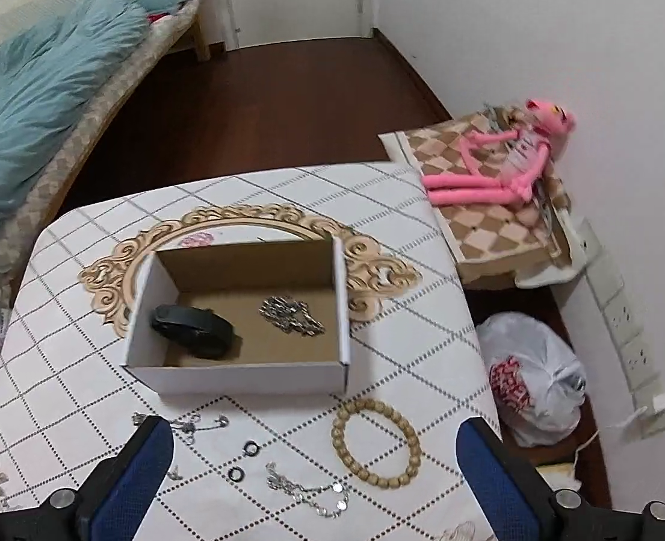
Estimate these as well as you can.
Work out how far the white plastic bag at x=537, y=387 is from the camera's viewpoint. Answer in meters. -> Depth: 0.562m.
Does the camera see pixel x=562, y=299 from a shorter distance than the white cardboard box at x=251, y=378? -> No
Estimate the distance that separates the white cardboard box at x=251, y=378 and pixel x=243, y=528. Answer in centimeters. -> Straight line: 12.6cm.
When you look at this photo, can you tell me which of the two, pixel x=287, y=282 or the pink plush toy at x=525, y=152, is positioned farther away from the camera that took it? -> The pink plush toy at x=525, y=152 is the farther one.
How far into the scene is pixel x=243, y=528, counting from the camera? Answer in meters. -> Somewhere near 0.239m.
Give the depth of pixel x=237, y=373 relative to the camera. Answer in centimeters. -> 26.2cm from the camera.
